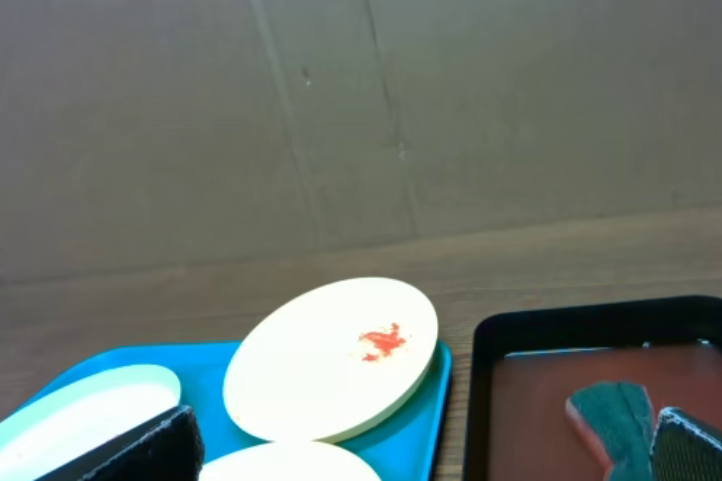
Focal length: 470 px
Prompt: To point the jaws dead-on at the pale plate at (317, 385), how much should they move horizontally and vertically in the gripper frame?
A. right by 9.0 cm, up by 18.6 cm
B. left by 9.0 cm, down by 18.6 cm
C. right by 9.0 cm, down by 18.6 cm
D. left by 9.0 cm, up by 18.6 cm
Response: B. left by 9.0 cm, down by 18.6 cm

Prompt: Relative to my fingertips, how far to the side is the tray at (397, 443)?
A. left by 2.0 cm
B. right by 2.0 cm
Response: A. left by 2.0 cm

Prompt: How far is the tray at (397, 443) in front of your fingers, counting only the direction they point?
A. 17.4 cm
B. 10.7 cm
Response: A. 17.4 cm

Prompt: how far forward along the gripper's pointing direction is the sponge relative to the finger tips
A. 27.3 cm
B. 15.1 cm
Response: B. 15.1 cm

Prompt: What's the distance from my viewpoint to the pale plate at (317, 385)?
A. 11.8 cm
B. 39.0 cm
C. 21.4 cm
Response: B. 39.0 cm

